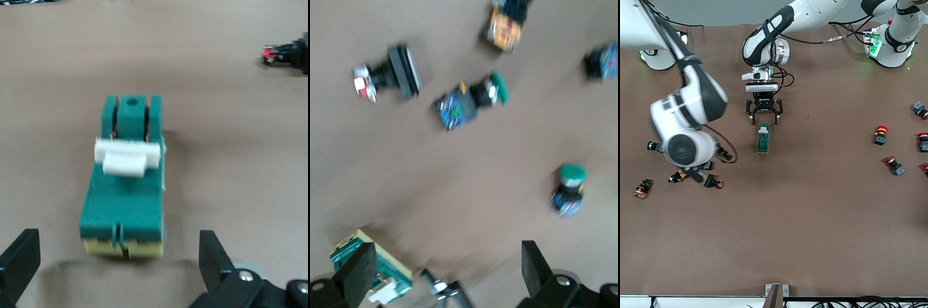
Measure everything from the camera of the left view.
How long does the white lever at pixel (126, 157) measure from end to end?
~1.5 inches
